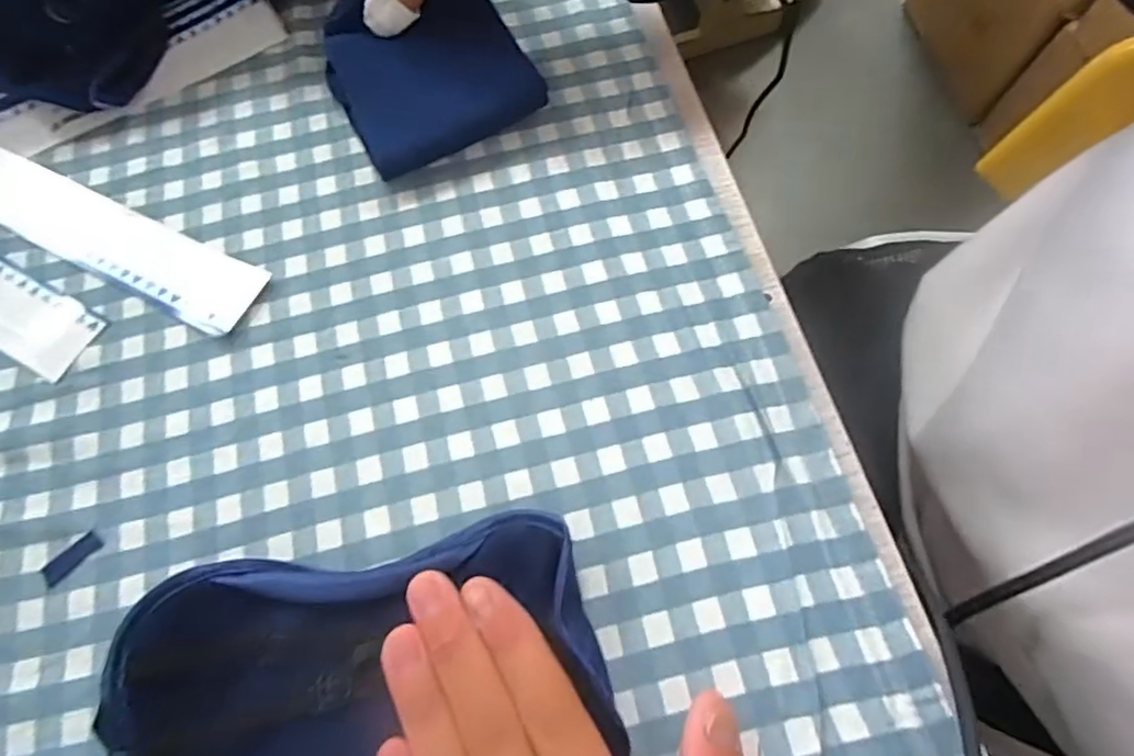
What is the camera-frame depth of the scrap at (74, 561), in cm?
25.0
